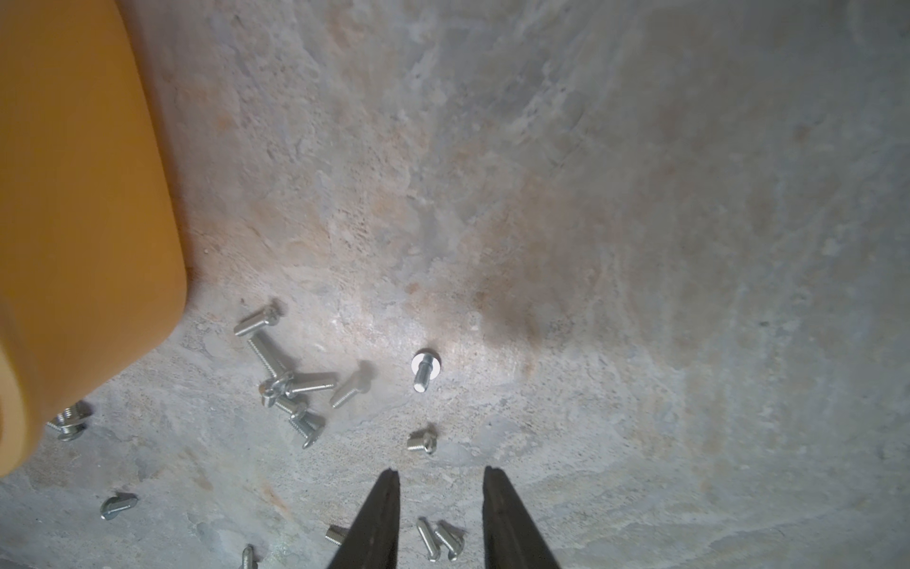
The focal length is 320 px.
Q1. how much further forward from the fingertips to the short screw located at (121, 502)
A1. 62 mm

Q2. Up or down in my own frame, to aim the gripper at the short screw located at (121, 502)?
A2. Down

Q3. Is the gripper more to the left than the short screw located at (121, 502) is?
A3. No

